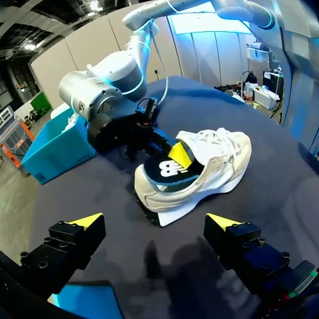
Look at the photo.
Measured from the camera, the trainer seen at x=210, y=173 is 212mm away.
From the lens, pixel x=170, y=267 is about 192mm away.
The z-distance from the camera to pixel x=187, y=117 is 497mm.
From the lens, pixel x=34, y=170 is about 384mm away.
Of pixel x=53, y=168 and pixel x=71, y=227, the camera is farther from pixel x=53, y=168.
